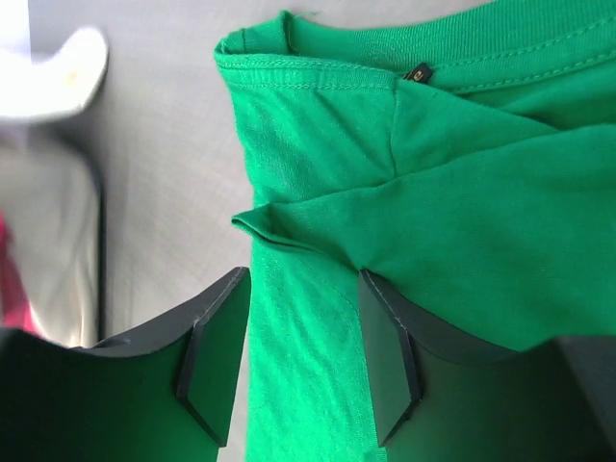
Prompt: Estimate the distance from the camera to the spot at pixel <95, 278>. [cm]
Response: I'd estimate 35.6 cm.

Prompt: What's the depth of the spot at pixel <51, 154> in this frame, in cm?
Response: It's 31.0 cm away.

Prompt: For this image, determine the depth of the spot at pixel <141, 74>. [cm]
Response: The depth is 25.4 cm.

